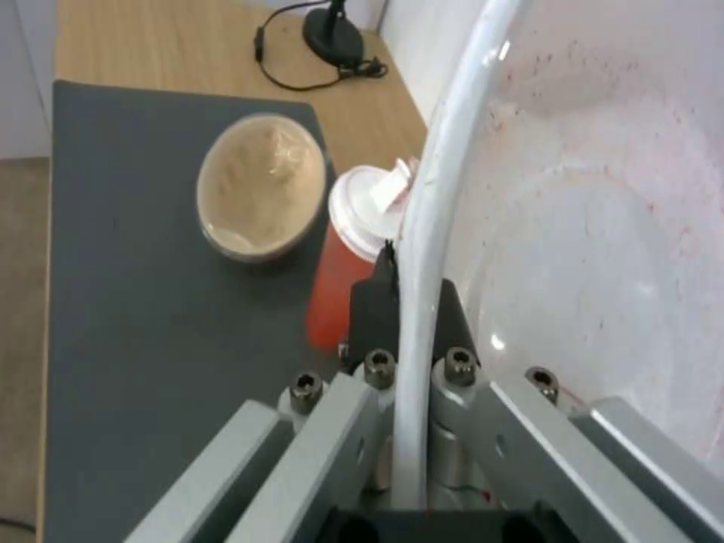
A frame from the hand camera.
Which is the more distant of the surface at 26,405 and the surface at 562,304?
Answer: surface at 26,405
Can you tell me whether the surface at 204,186 or the surface at 608,345 is closer to the camera?
Answer: surface at 608,345
What depth does the camera see the surface at 630,362 at (cm)? Leave out the unit.
Answer: 16.8
